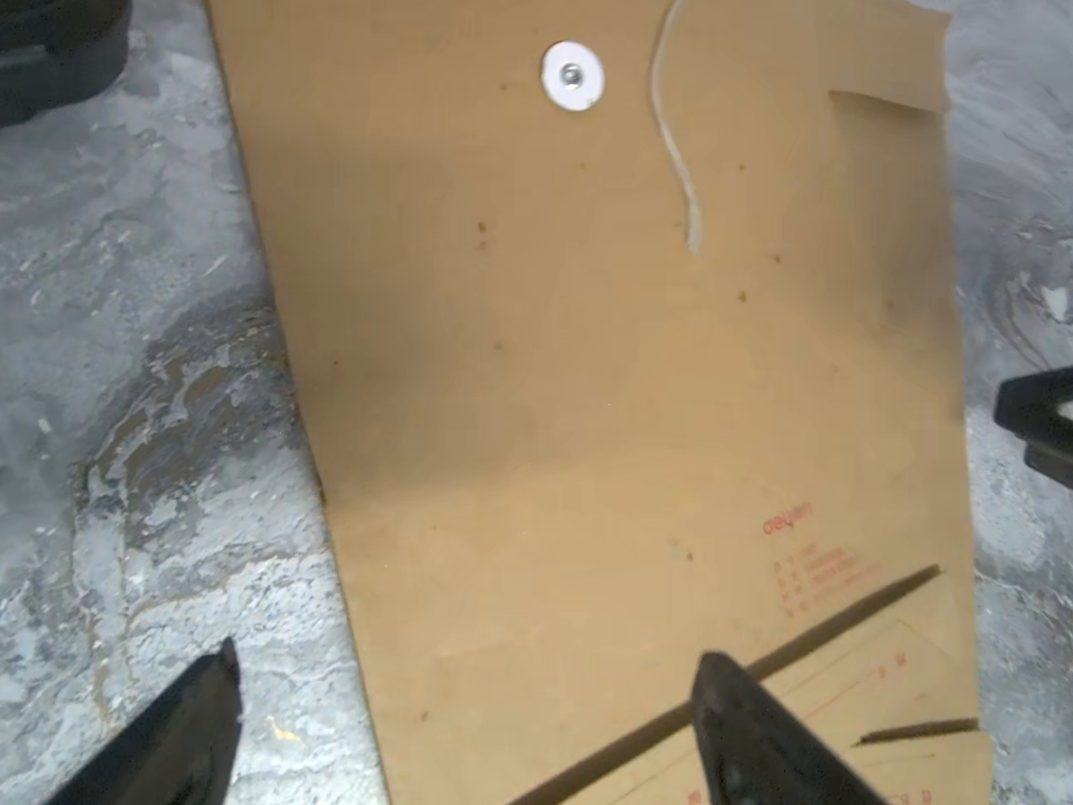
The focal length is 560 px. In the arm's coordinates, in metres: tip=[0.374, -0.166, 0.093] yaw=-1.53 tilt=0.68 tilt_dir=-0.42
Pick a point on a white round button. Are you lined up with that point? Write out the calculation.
White round button: at (572, 75)
Where the gripper would land if lowered straight down: (380, 586)
Offset right in the picture ≈ 0.071 m
Offset up in the picture ≈ 0.168 m
Picture right, in the arm's axes = (cos(yaw), sin(yaw)) = (cos(-1.53), sin(-1.53)) = (0.041, -0.999)
Picture up, in the arm's axes = (-sin(yaw), cos(yaw)) = (0.999, 0.041)
Move = offset right * picture right + offset up * picture up = 0.071 * (0.041, -0.999) + 0.168 * (0.999, 0.041) = (0.171, -0.064) m
Target = tip + move = (0.374, -0.166) + (0.171, -0.064) = (0.545, -0.230) m
Distance to move = sqrt(0.171^2 + (-0.064)^2) = 0.183 m
Lined up (within 0.02 m)? 0.183 >= 0.02, so no
